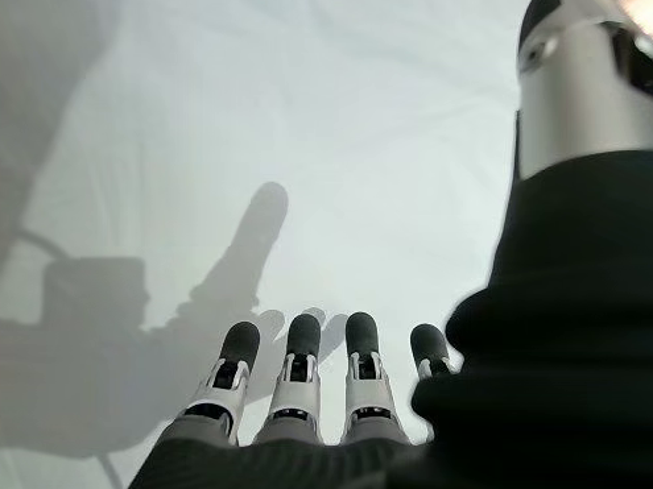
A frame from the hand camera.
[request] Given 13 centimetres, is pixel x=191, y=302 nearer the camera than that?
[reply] Nope
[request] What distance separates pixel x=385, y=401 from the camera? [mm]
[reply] About 115 millimetres
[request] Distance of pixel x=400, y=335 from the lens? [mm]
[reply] About 228 millimetres
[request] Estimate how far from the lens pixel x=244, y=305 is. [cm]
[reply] About 20.2 centimetres
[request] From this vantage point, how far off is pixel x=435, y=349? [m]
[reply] About 0.133 metres
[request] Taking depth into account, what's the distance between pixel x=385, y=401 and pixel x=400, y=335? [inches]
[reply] About 4.6 inches
